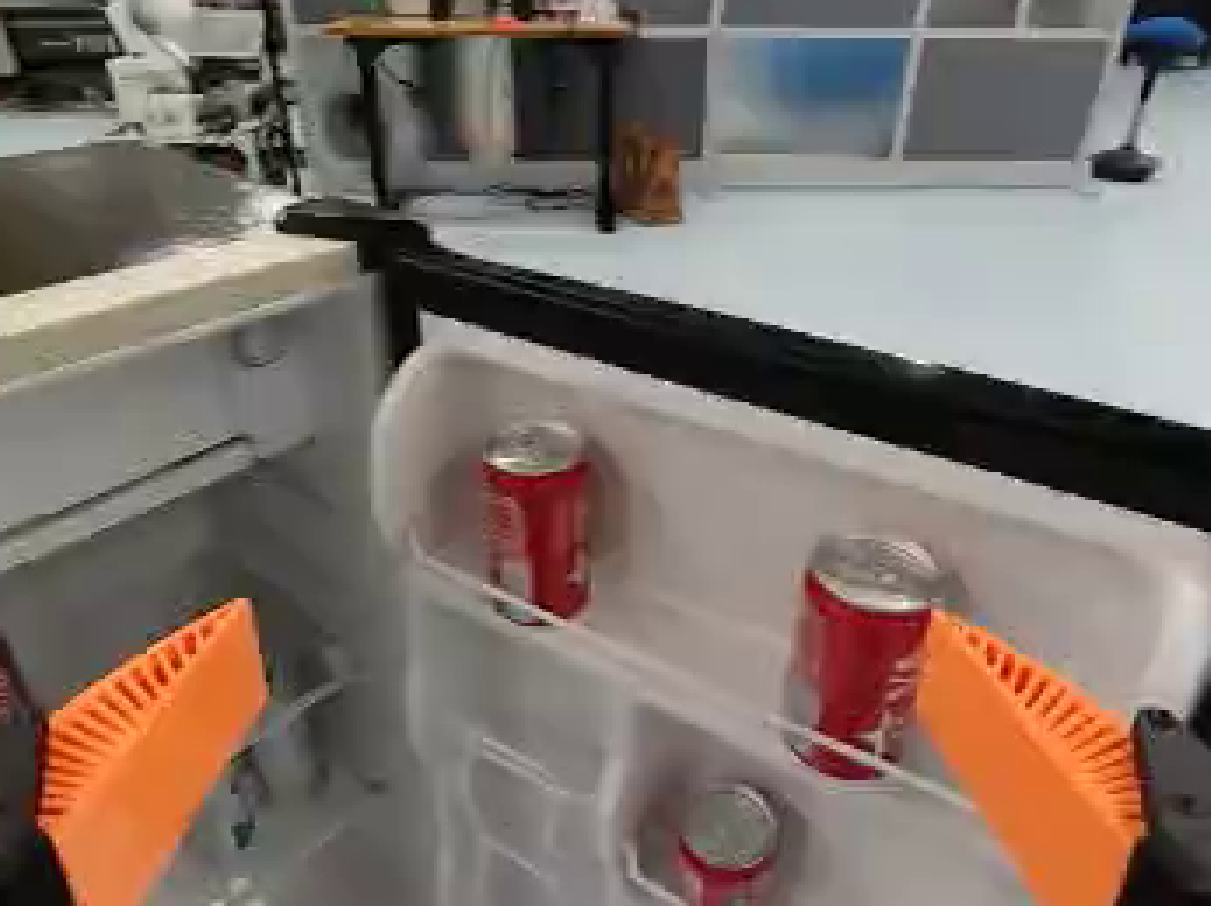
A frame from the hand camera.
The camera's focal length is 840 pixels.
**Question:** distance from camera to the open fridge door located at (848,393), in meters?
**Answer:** The depth is 0.356 meters.

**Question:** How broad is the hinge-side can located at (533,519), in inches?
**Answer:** It measures about 2.1 inches.

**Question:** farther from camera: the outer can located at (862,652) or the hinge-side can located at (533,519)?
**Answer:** That would be the hinge-side can.

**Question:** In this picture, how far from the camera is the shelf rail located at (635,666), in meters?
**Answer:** Approximately 0.429 meters.

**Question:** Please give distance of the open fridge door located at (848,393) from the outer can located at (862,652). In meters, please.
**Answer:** About 0.110 meters.

